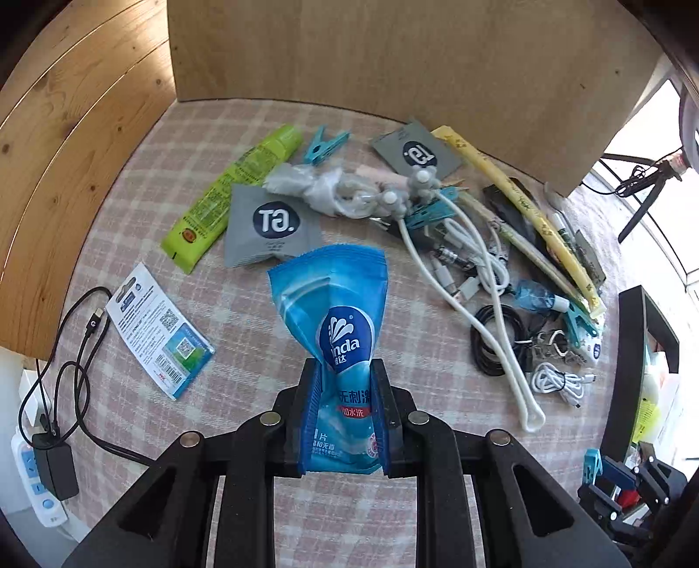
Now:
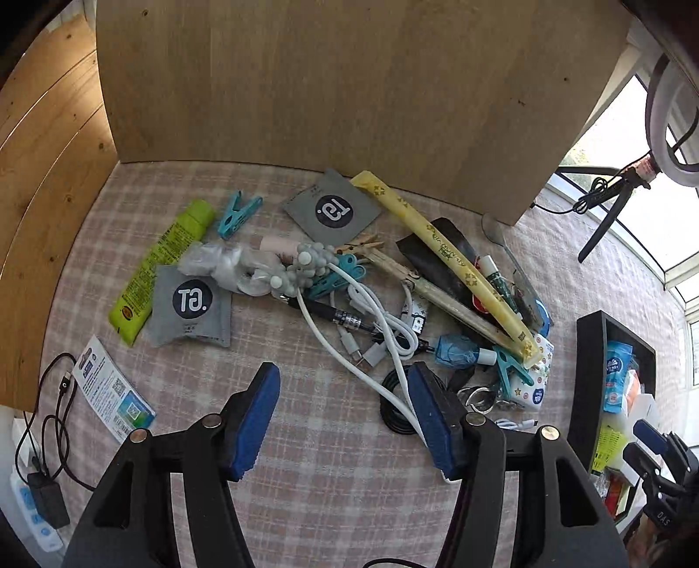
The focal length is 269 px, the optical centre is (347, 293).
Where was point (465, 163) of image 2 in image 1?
[533, 131]
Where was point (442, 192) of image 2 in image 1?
[510, 156]
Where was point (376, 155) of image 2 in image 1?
[457, 113]
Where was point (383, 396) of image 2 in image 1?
[479, 333]
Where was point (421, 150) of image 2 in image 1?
[498, 114]
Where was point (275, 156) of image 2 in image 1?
[359, 102]
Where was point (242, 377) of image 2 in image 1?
hidden
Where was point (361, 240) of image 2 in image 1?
[448, 183]
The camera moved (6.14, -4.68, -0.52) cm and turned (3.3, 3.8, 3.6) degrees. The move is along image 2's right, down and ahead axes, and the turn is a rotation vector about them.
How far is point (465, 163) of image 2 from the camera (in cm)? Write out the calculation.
In image 1: (533, 131)
Lens distortion: too large to triangulate
Estimated depth ≈ 23.2 cm
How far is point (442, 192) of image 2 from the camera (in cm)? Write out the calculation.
In image 1: (510, 156)
Lens distortion: too large to triangulate
Estimated depth ≈ 27.2 cm
